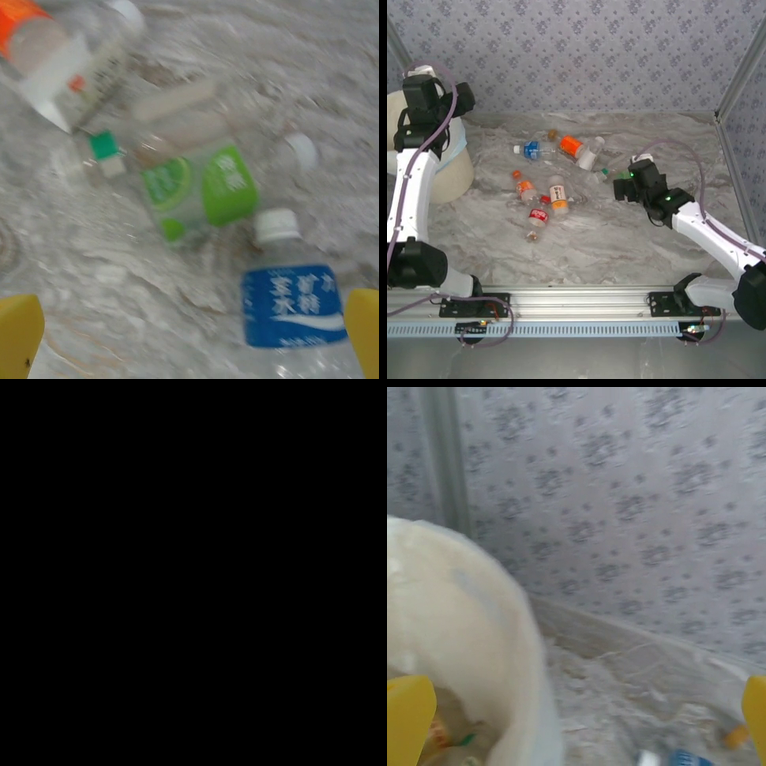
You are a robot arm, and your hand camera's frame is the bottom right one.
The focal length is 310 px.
How far to the left or right of where the gripper is pointing is the bin located at 446,734, in cm?
=> left: 16.2 cm
Vertically, in the tool's frame, how far is it from the tool tip's line to the bin located at 446,734, in cm?
=> down: 24.7 cm
would 40 cm of forward travel leave the gripper short of the bin located at 446,734
=> no
